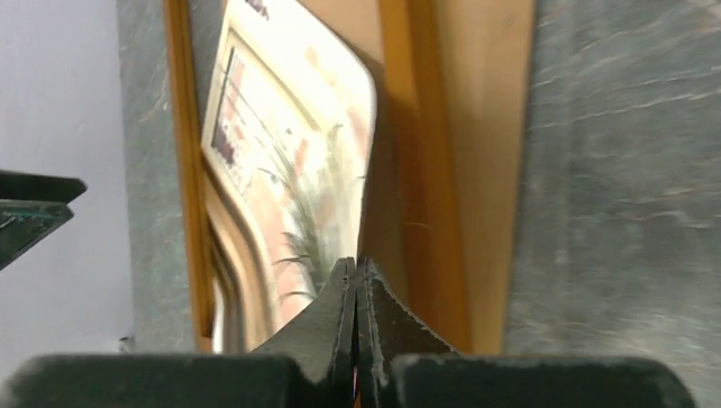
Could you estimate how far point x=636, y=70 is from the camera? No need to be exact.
18 centimetres
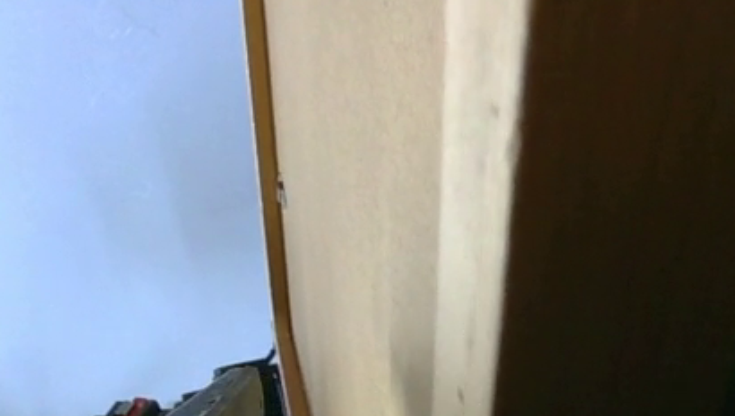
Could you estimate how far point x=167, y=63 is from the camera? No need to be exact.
81 centimetres
